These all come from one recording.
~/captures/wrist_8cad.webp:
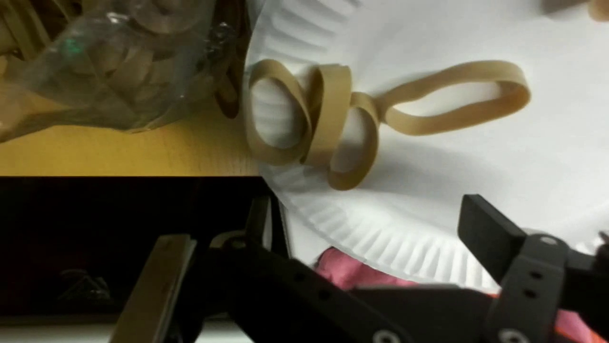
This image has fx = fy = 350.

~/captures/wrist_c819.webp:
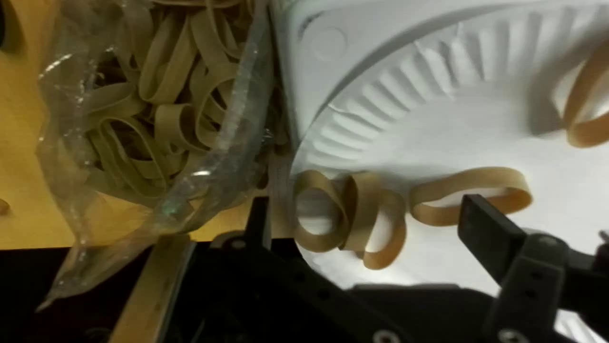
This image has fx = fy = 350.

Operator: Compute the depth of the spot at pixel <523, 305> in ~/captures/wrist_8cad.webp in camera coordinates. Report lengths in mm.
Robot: about 80 mm
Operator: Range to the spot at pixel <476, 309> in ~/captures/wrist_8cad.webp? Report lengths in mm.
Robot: about 89 mm
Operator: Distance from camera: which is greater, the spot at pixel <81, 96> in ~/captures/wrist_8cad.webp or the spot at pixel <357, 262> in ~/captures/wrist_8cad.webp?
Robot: the spot at pixel <357, 262> in ~/captures/wrist_8cad.webp
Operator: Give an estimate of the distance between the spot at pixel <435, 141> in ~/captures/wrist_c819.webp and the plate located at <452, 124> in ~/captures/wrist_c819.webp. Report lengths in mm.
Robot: about 11 mm
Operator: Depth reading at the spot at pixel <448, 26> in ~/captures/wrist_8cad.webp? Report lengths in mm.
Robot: about 133 mm
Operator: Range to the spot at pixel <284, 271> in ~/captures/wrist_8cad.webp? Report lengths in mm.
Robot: about 94 mm
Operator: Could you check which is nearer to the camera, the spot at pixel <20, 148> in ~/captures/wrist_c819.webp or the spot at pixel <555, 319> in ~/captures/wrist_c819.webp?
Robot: the spot at pixel <555, 319> in ~/captures/wrist_c819.webp
